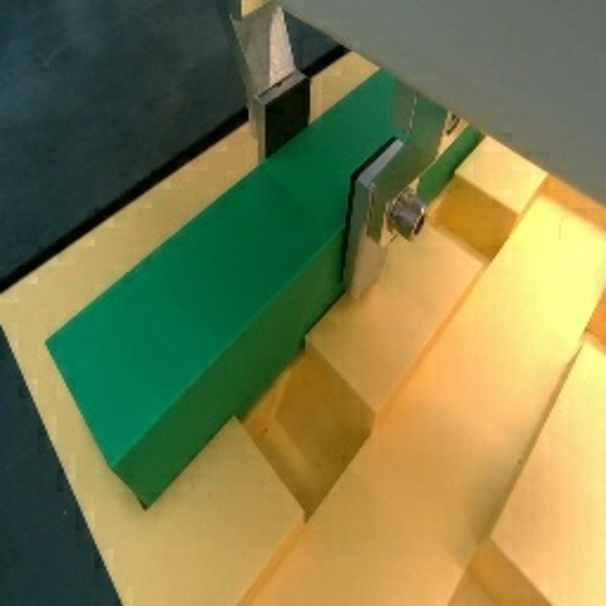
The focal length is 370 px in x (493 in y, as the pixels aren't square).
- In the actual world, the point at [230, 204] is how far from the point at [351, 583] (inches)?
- 3.7 in
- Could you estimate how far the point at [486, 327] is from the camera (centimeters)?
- 14.6 cm
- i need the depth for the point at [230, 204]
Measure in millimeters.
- 123 mm
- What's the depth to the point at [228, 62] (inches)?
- 11.4 in
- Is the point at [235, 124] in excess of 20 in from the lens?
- No
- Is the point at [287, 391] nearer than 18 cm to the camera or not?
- Yes
